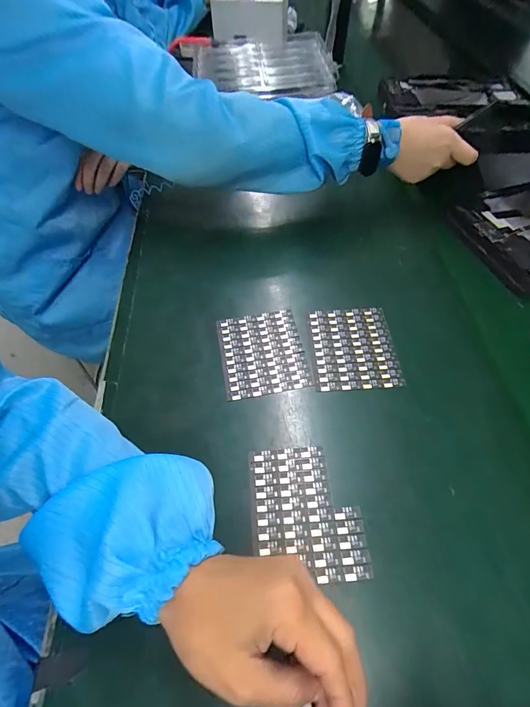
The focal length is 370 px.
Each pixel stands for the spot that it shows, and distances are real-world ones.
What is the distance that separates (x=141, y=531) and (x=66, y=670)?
0.111 m

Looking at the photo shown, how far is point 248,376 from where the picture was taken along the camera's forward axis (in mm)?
360

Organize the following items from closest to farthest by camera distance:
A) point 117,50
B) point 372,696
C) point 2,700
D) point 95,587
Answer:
1. point 95,587
2. point 372,696
3. point 2,700
4. point 117,50

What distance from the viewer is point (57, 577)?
9.31 inches

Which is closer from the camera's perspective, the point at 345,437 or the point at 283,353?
the point at 345,437

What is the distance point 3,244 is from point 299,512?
0.610 m

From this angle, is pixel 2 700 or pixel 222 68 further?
pixel 222 68

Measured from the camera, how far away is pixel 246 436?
32.7cm

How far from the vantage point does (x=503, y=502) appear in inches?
11.17

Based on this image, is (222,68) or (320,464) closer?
(320,464)

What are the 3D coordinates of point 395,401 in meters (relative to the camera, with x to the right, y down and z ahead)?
(0.119, 0.044, 0.339)

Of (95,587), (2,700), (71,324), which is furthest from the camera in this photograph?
(71,324)

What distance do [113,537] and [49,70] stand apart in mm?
523

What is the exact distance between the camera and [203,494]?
26.6 centimetres

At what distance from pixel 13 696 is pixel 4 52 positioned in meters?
0.630

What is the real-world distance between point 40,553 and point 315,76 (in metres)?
0.830

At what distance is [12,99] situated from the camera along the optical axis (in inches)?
18.24

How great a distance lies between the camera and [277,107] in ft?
1.359

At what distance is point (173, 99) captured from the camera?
1.410 ft

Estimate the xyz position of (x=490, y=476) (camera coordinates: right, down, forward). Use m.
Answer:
(0.179, 0.098, 0.294)

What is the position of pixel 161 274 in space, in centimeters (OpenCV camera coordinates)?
(-12.6, -9.6, 44.9)

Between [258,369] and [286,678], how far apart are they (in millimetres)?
230

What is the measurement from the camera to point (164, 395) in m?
0.353
